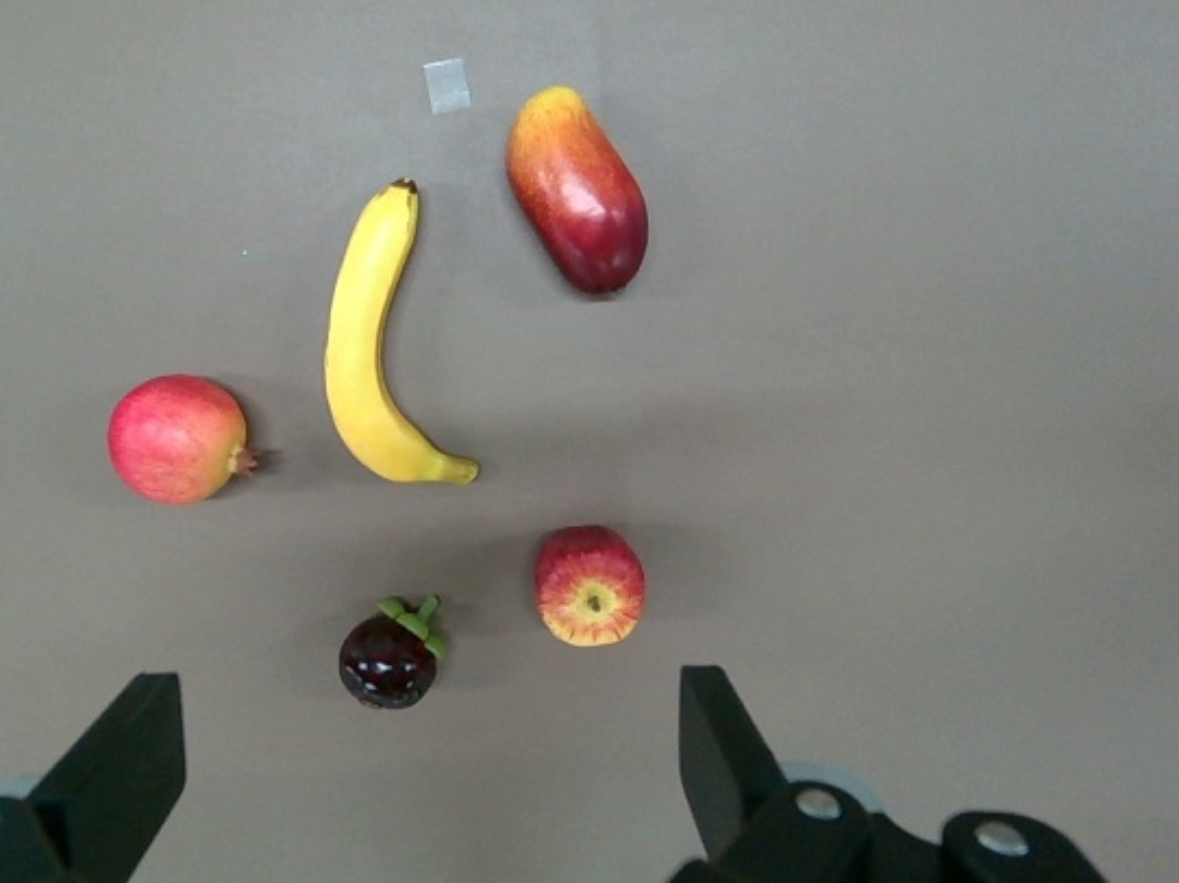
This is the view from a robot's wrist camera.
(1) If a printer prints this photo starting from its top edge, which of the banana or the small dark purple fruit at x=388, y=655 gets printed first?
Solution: the banana
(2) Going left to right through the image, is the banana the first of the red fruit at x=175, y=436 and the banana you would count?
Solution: no
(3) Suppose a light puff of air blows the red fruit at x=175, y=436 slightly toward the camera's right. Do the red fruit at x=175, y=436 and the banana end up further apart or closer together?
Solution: closer together
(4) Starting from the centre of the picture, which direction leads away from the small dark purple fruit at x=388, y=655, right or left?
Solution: right
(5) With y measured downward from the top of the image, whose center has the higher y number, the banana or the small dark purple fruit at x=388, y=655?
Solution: the small dark purple fruit
